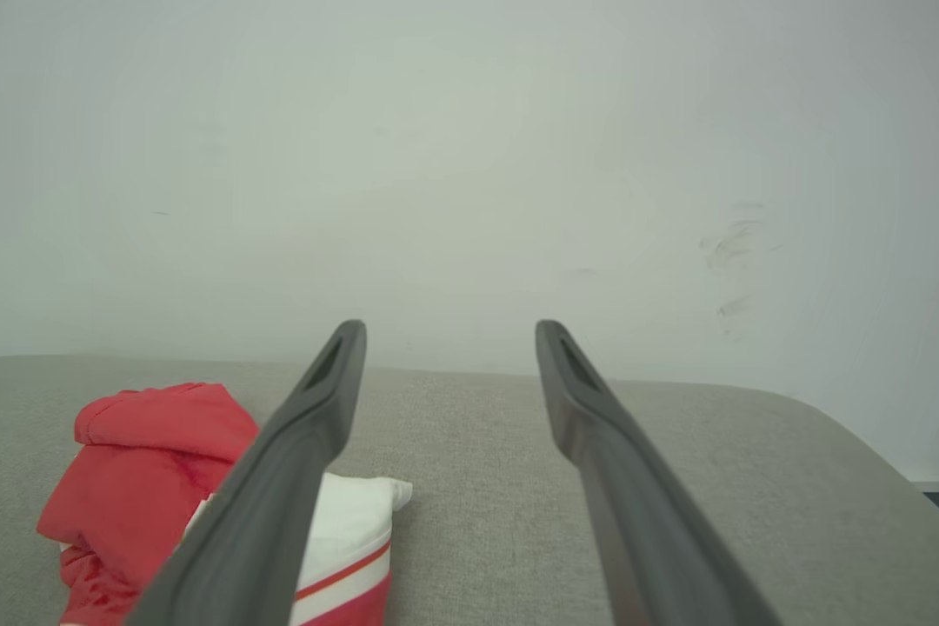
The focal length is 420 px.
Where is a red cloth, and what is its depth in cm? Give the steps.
Position in the image: (169, 436)
Opposite edges: (60, 572), (197, 383)
Apparent span = √((197 − 60)² + (572 − 383)²) = 233 px
Physical span ≈ 16.0 cm
Depth = focal length × physical span / apparent span = 420 × 16.0 / 233 = 28.8 cm
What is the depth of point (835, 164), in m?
0.534
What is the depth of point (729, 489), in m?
0.308
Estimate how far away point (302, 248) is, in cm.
65.1
